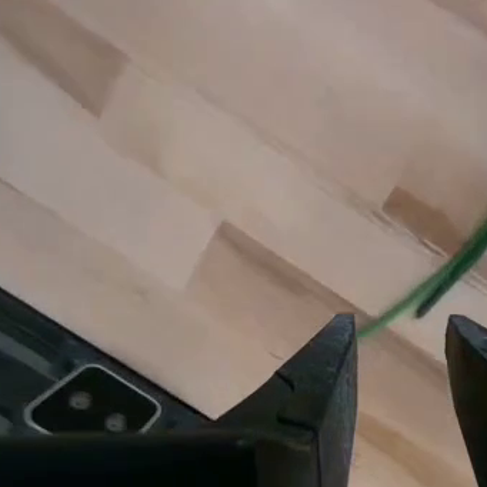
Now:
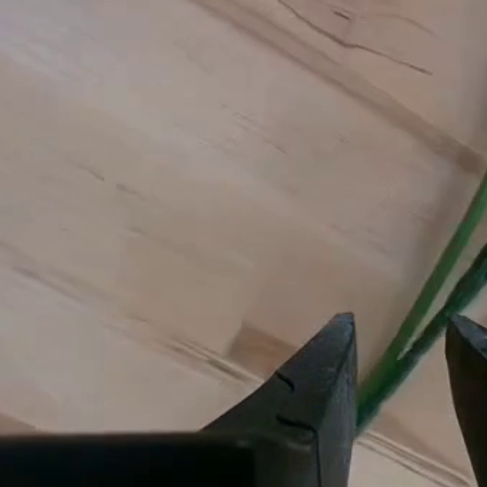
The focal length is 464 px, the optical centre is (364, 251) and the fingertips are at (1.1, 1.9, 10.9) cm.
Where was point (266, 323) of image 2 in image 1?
[410, 188]
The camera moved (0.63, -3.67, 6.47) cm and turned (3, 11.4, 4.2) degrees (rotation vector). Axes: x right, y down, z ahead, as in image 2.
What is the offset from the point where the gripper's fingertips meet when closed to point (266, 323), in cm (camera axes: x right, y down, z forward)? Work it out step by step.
Match in image 1: (410, 188)
Lens distortion: small
Corrected for the turn = (410, 188) rotated by (-3, -11.4, -4.2) degrees = (314, 213)
Shift in y = 213 − 323 = -110 px
Pixels from centre = 213 − 251 = -38 px
Depth = (focal length × move down − pixels from centre × move ahead) / shift = (464 × (-3.67) − (-38) × 6.47) / (-110) = (-1702.88 − (-245.86)) / (-110) = -1457.02 / (-110) = 13.2 cm
Right of the camera = (x − centre x) × depth / focal length = (266 − 364) × 13.2 / 464 = -2.8 cm
Down from the camera = (y − centre y) × depth / focal length = (323 − 251) × 13.2 / 464 = 2.0 cm
From the fingertips = (right, down, depth) − fingertips = (-2.8, 2.0, 13.2) − (1.1, 1.9, 10.9) = (-3.9, 0.1, 2.3) cm
Between the fingers? no
